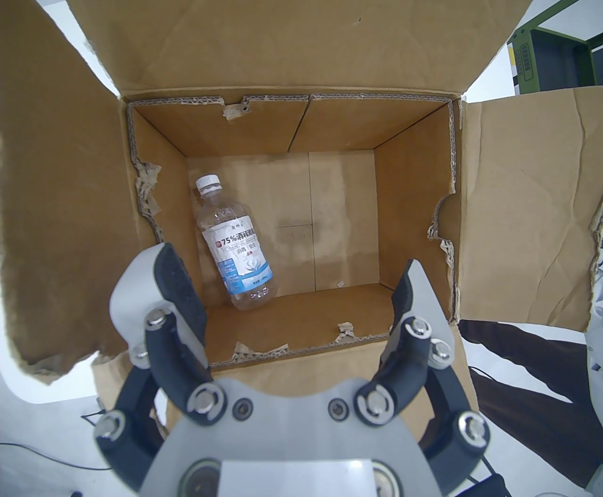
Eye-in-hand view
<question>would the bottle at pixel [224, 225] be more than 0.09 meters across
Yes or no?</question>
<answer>No</answer>
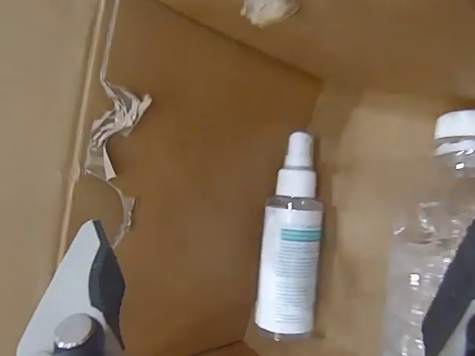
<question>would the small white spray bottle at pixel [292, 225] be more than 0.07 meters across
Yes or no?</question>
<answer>No</answer>
